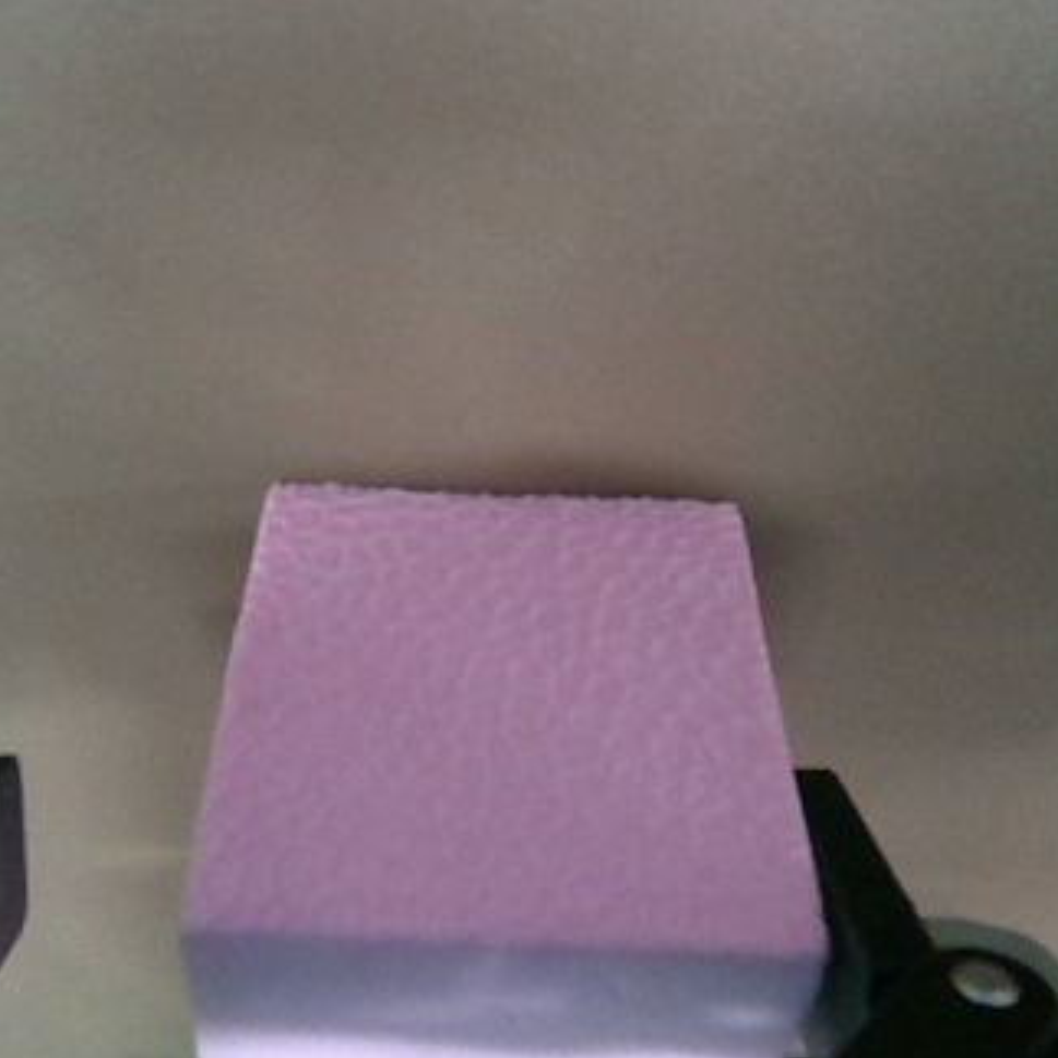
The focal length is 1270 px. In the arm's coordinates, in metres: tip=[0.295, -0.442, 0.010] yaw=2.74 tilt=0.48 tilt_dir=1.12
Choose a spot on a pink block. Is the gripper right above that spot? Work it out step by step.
Pink block: at (502, 768)
Where the gripper would land: (408, 714)
Error right in the image ≈ 0.014 m
Error up in the image ≈ 0.039 m (as if seen from straight overhead; perspective puts the point's pixel below the landing spot)
Image right, in the arm's axes = (cos(yaw), sin(yaw)) = (cos(2.74), sin(2.74)) = (-0.920, 0.391)
Image up, in the arm's axes = (-sin(yaw), cos(yaw)) = (-0.391, -0.920)
Move = error right × image right + error up × image up = 0.014 × (-0.920, 0.391) + 0.039 × (-0.391, -0.920) = (-0.028, -0.030) m
New position = tip + move = (0.295, -0.442) + (-0.028, -0.030) = (0.267, -0.472) m
Length of the move = √((-0.028)² + (-0.030)²) = 0.041 m
Lined up (within 0.02 m)? 0.041 ≥ 0.02, so no
